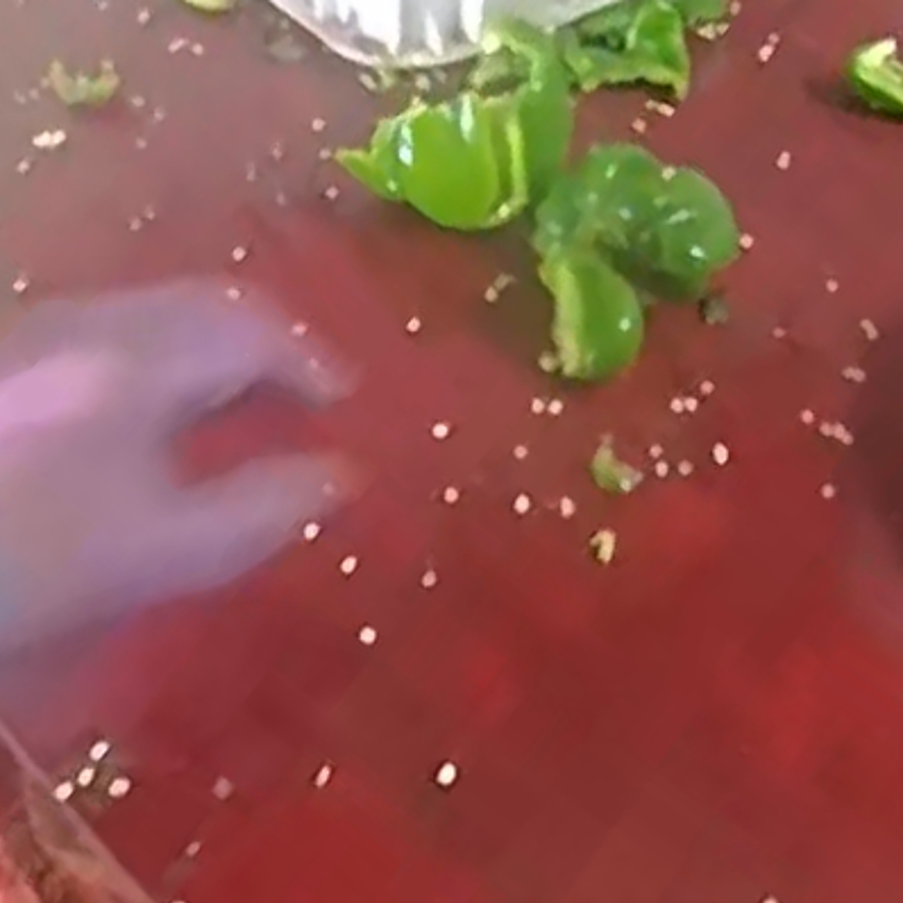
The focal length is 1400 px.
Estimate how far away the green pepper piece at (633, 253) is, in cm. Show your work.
Endpoints: (617, 142), (617, 374)
Real size ≈ 8.3 cm
Size in pixels = 374 − 142 = 232 px
Distance = focal length × real size / size in pixels = 1400 × 8.3 / 232 = 50.1 cm
